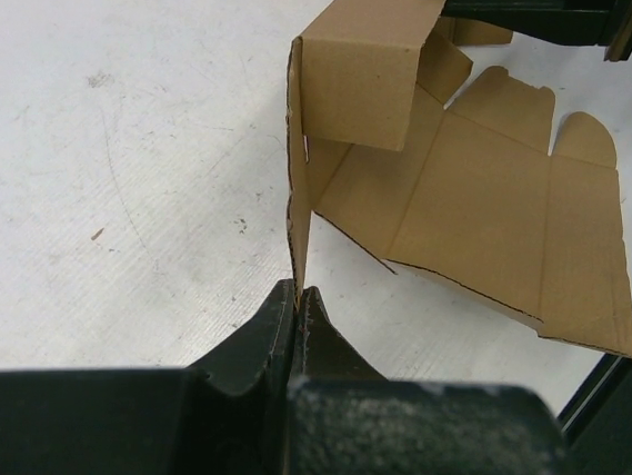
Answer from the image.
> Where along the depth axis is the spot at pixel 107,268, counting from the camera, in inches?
12.9 inches.
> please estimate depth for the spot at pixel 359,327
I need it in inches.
12.6 inches.
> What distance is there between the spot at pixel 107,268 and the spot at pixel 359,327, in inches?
7.7 inches.
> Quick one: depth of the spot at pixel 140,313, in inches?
12.7 inches.
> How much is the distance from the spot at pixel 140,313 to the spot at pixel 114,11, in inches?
10.0 inches.
